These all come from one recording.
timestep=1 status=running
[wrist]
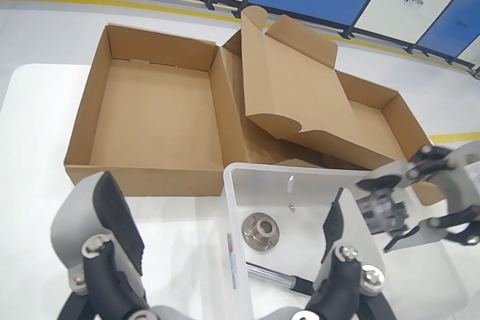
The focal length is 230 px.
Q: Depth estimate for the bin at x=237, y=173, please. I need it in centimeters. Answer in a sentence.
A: That's 27.6 cm.
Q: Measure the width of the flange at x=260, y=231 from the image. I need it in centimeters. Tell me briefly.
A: Looks like 5.7 cm.
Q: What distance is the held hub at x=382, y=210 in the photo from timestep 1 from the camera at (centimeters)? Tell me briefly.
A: Estimated at 23.2 cm.
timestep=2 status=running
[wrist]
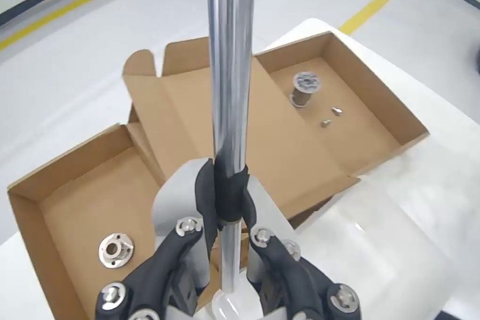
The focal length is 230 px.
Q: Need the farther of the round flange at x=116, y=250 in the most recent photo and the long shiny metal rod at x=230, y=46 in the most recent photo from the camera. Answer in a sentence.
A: The round flange sits farther back.
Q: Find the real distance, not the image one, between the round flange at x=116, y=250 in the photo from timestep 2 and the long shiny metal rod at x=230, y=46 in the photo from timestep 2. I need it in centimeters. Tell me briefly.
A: roughly 38.4 cm
